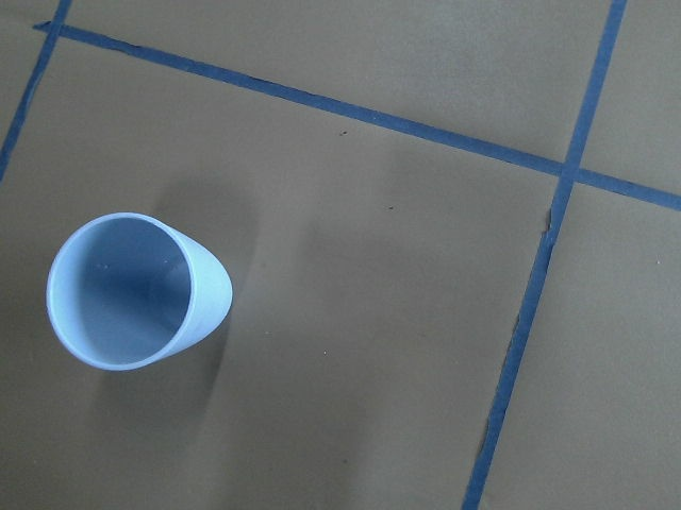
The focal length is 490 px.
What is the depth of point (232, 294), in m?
0.343
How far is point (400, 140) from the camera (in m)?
0.348
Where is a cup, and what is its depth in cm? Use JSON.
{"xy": [138, 292], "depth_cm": 32.8}
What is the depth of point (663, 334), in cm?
32.3
